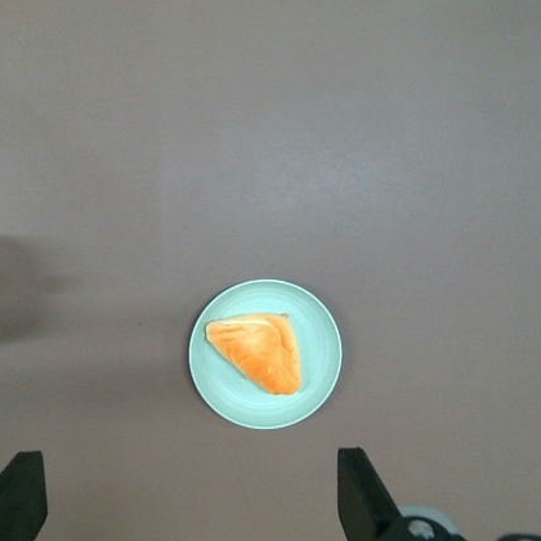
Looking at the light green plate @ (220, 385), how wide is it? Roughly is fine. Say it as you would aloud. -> twenty centimetres
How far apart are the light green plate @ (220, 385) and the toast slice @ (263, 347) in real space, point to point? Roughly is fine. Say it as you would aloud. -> eight centimetres
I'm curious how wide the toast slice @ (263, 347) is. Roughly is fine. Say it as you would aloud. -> ten centimetres
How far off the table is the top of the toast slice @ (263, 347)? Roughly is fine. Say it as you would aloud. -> four centimetres
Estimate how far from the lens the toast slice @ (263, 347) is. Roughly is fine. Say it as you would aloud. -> sixty-three centimetres
